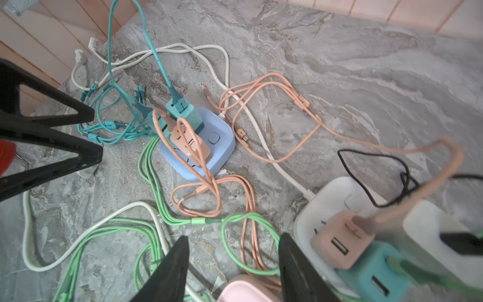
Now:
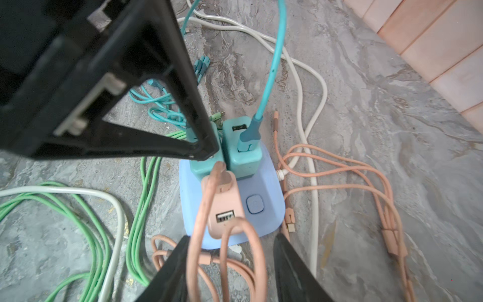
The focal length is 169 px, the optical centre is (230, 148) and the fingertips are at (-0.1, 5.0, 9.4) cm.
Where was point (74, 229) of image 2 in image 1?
[125, 235]
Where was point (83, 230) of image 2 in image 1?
[131, 228]
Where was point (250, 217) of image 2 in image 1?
[214, 146]
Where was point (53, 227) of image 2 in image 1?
[112, 243]
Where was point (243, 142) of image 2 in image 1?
[176, 104]
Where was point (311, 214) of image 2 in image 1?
[251, 123]
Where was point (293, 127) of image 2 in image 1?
[218, 86]
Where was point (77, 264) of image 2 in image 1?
[140, 248]
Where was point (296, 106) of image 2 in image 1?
[211, 73]
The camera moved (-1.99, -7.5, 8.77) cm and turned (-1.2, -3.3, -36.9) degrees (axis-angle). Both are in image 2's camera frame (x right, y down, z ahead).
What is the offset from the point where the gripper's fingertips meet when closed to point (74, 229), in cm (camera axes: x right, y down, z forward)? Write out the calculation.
In image 1: (125, 235)
Lens distortion: small
Corrected for the turn = (125, 235) rotated by (1.2, 3.3, 36.9) degrees = (110, 154)
Parallax in y = 154 - 229 = -75 px
Pixels from centre = 154 - 148 = 6 px
Depth = (focal length * move down - pixels from centre * move ahead) / parallax = (169 * (-7.5) - 6 * 8.77) / (-75) = (-1267.5 - 52.62) / (-75) = -1320.12 / (-75) = 17.6 cm
Right of the camera ~ -16.3 cm
Down from the camera ~ 8.0 cm
Offset = (right, down, depth) - fingertips = (-16.3, 8.0, 17.6) - (-0.1, 5.0, 9.4) = (-16.2, 3.0, 8.2) cm
Between the fingers? no
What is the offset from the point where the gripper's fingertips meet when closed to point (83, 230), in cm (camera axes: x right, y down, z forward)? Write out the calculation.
In image 1: (131, 228)
Lens distortion: small
Corrected for the turn = (131, 228) rotated by (1.2, 3.3, 36.9) degrees = (118, 152)
Parallax in y = 152 - 230 = -78 px
Pixels from centre = 152 - 148 = 4 px
Depth = (focal length * move down - pixels from centre * move ahead) / parallax = (169 * (-7.5) - 4 * 8.77) / (-78) = (-1267.5 - 35.08) / (-78) = -1302.58 / (-78) = 16.7 cm
Right of the camera ~ -14.5 cm
Down from the camera ~ 7.7 cm
Offset = (right, down, depth) - fingertips = (-14.5, 7.7, 16.7) - (-0.1, 5.0, 9.4) = (-14.4, 2.7, 7.3) cm
Between the fingers? no
